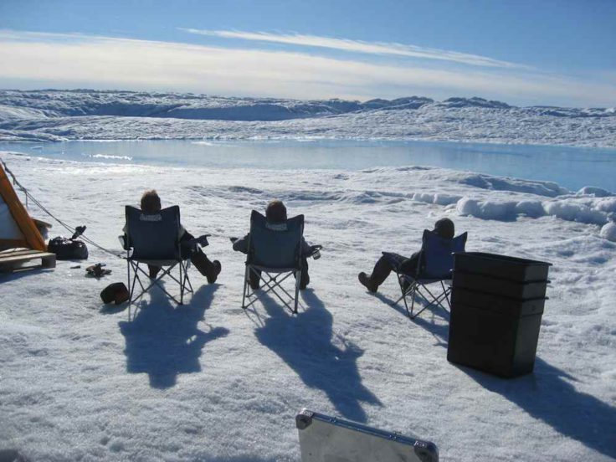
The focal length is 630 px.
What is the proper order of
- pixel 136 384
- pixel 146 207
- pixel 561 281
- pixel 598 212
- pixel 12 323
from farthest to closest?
pixel 598 212 > pixel 561 281 > pixel 146 207 > pixel 12 323 > pixel 136 384

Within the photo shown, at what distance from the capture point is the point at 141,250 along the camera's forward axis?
534cm

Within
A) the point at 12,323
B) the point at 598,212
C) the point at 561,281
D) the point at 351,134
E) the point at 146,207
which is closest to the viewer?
the point at 12,323

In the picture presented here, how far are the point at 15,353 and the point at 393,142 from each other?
52560 millimetres

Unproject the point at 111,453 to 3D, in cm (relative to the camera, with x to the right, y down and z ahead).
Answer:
(-92, 104, 296)

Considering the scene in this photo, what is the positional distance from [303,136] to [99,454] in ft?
191

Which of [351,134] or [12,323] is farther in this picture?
[351,134]

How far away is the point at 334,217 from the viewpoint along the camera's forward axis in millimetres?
11734

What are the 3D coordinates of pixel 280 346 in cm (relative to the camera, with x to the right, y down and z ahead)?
(-20, 83, 456)

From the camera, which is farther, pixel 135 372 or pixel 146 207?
pixel 146 207

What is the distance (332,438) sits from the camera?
2.42 meters

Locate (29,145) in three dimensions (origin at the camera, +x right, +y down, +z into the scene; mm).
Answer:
(-18982, -5852, 43250)

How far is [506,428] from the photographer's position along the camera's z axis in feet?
11.6

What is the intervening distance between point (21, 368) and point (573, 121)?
7236cm

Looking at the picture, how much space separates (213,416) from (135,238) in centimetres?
237

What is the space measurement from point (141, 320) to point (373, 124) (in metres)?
67.8

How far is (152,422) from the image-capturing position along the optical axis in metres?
3.21

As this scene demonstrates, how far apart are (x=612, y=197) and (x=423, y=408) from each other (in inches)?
416

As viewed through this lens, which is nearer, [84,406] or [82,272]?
[84,406]

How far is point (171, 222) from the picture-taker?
531 cm

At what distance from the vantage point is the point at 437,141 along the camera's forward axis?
188 ft

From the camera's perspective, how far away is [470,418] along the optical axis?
362 cm

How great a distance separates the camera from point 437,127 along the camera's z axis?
67250 mm
